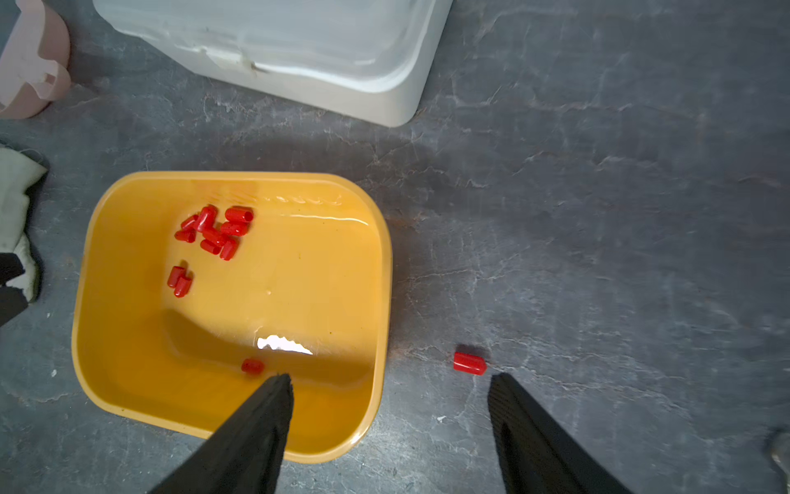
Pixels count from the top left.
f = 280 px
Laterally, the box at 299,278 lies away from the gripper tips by three inches left.
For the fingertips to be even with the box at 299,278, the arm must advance five inches.
